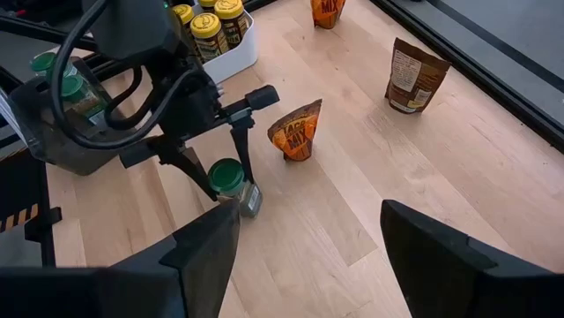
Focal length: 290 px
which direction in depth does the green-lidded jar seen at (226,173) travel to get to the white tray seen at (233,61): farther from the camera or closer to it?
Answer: Farther.
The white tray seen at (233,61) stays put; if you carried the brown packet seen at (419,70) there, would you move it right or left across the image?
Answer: Left.
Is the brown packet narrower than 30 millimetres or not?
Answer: No.
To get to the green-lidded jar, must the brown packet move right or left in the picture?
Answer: Left.
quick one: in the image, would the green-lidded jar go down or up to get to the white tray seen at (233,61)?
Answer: Up.
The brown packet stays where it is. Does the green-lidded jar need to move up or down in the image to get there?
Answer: Up.
